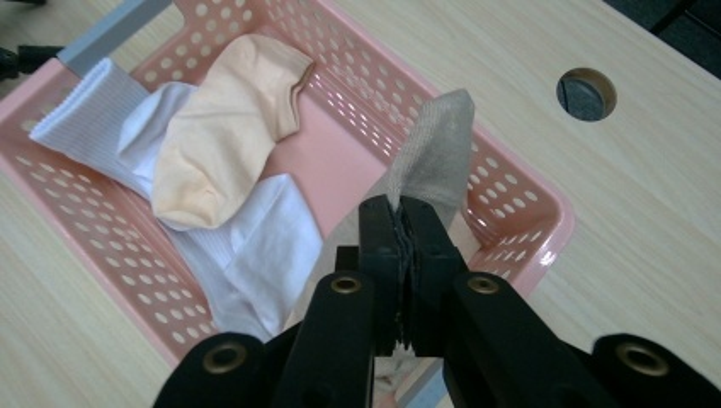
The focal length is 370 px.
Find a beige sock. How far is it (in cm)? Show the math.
Pixel: (237, 116)
Edges: (163, 219), (291, 47)
Apparent size = sqrt((291 - 163)^2 + (219 - 47)^2) = 214 px
Actual size ≈ 17.0 cm
Depth = focal length * actual size / apparent size = 370 * 17.0 / 214 = 29.4 cm
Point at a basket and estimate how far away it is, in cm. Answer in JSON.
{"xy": [364, 96], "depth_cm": 28.6}
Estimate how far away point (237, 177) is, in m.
0.254
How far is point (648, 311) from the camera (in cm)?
27.1
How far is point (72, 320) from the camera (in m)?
0.274
